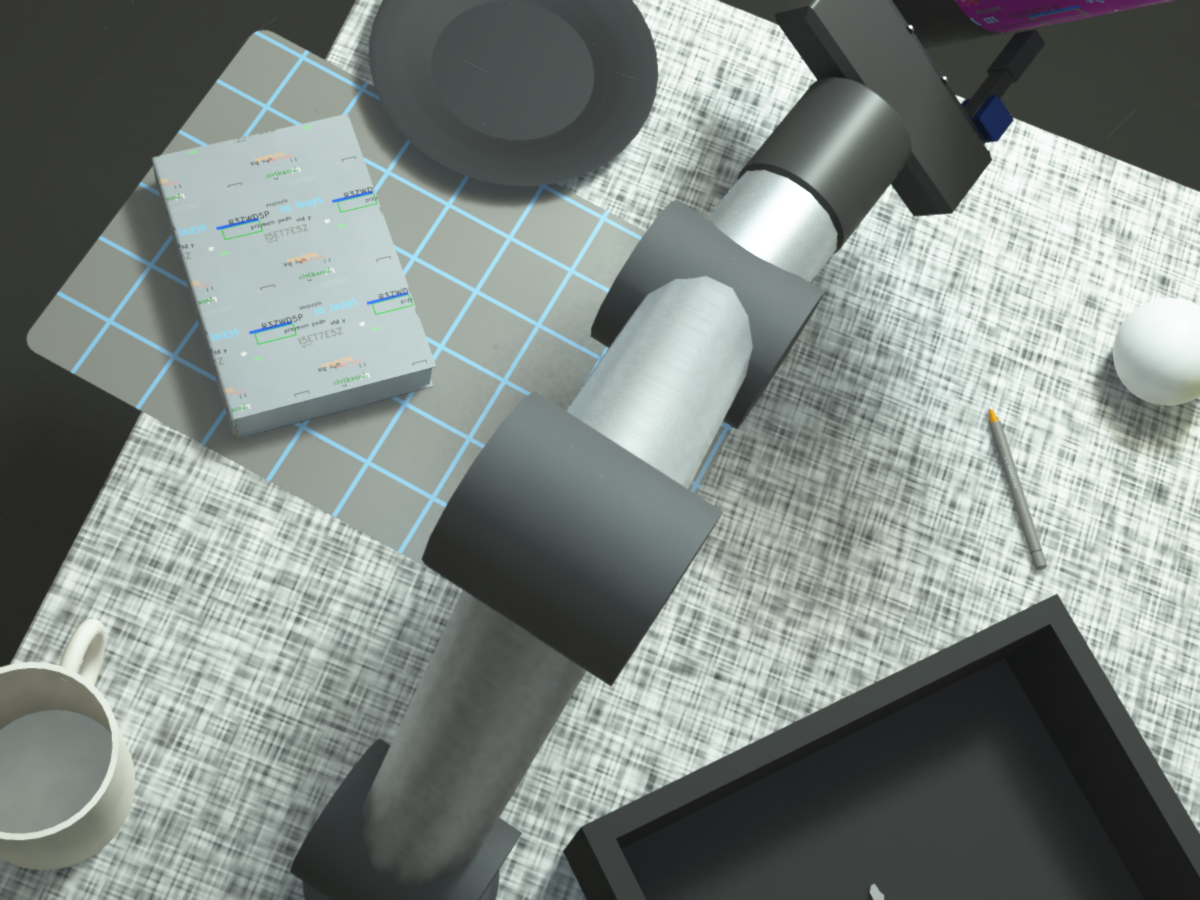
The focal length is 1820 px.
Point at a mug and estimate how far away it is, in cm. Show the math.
Location: (61, 759)
Endpoints: (67, 644), (67, 866)
Span in the image = 866 - 644 = 222 px
Physical span ~ 11.9 cm
Depth = focal length * physical span / span in the image = 1820 * 11.9 / 222 = 97.6 cm
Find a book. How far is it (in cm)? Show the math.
Location: (292, 275)
Endpoints: (253, 135), (337, 411)
Span in the image = sqrt((337 - 253)**2 + (411 - 135)**2) = 288 px
Physical span ~ 17.9 cm
Depth = focal length * physical span / span in the image = 1820 * 17.9 / 288 = 113.1 cm
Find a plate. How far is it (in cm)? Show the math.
Location: (515, 83)
Endpoints: (377, 93), (655, 93)
Span in the image = 655 - 377 = 278 px
Physical span ~ 17.7 cm
Depth = focal length * physical span / span in the image = 1820 * 17.7 / 278 = 115.9 cm
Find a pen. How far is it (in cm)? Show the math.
Location: (1017, 491)
Endpoints: (989, 405), (1041, 569)
Span in the image = sqrt((1041 - 989)**2 + (569 - 405)**2) = 172 px
Physical span ~ 10.8 cm
Depth = focal length * physical span / span in the image = 1820 * 10.8 / 172 = 114.3 cm
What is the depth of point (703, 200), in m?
1.16
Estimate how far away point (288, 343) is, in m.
1.05
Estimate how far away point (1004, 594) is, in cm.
109.3
